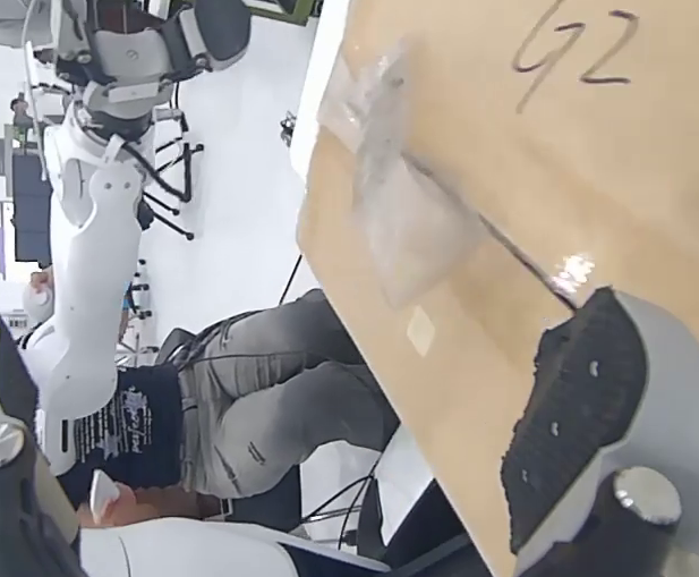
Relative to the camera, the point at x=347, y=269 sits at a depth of 0.32 m.
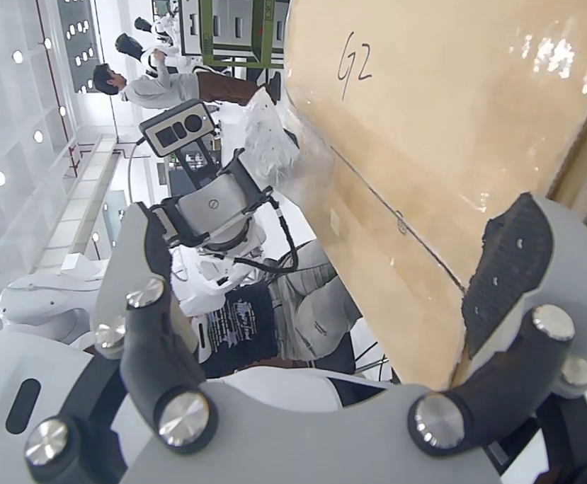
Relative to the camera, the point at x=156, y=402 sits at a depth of 0.07 m.
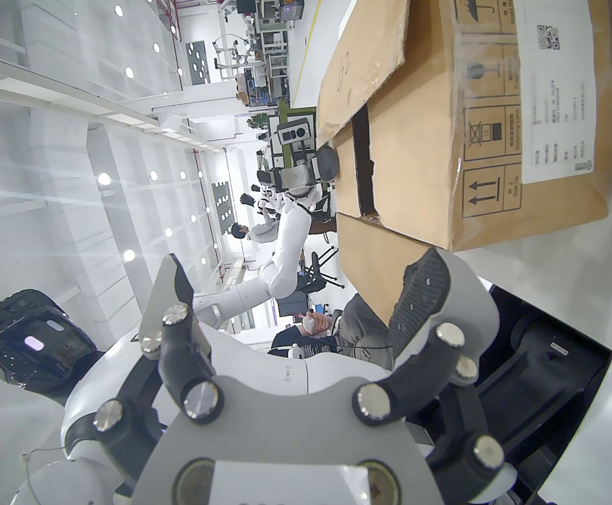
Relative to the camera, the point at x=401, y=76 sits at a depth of 0.17 m.
